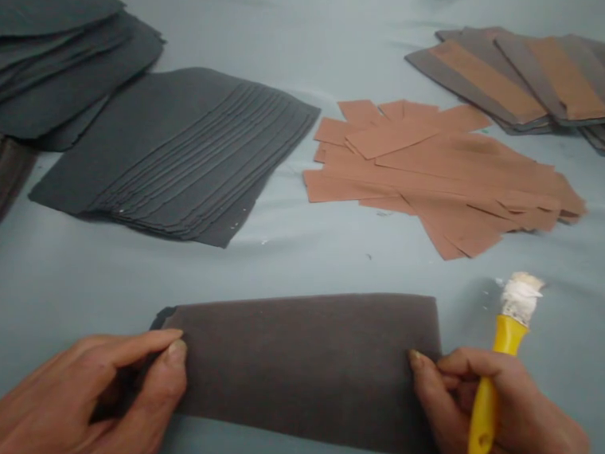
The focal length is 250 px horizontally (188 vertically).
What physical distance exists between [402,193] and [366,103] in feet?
0.566

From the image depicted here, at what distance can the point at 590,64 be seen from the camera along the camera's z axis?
31.9 centimetres

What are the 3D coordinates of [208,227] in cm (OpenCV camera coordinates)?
(-7.8, 0.0, 22.2)

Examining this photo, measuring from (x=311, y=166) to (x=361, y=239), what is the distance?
112 mm

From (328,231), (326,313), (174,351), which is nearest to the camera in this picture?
(174,351)

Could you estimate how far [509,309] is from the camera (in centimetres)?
18.3

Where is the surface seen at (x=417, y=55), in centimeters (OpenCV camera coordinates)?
(17.0, -33.7, 34.8)

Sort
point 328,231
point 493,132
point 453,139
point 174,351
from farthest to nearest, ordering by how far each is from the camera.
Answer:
point 493,132 → point 453,139 → point 328,231 → point 174,351

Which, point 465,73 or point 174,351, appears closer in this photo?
point 174,351

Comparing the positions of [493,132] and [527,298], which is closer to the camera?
[527,298]

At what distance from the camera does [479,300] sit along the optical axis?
22.1cm

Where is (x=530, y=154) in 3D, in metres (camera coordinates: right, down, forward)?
(0.304, -0.128, 0.307)

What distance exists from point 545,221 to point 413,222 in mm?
140

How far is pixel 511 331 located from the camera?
0.174 m

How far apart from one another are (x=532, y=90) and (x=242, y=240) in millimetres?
468

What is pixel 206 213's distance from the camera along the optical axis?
220 mm

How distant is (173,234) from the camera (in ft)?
0.687

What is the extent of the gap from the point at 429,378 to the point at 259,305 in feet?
0.456

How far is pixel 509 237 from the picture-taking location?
243 mm

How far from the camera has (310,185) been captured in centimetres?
25.2

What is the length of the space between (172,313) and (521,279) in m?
0.280

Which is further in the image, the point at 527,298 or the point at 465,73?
the point at 465,73

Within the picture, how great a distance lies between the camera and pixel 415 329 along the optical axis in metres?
0.204
